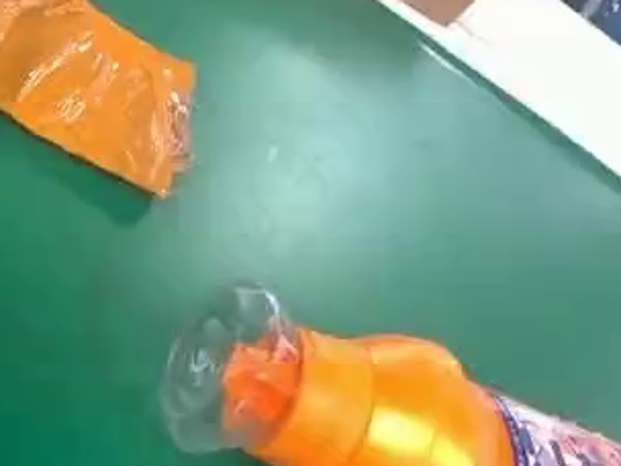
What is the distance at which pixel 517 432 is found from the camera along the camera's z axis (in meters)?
0.33

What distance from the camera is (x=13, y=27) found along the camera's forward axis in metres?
0.40

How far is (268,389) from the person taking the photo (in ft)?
0.97

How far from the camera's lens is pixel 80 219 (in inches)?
14.08

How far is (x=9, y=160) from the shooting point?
351 millimetres

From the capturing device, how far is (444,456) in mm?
304

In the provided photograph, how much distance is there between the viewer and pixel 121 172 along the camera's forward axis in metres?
0.39

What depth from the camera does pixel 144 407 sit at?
1.042 feet

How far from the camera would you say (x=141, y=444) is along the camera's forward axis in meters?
0.31

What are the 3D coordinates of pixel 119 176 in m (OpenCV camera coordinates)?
(-0.087, -0.025, 0.391)
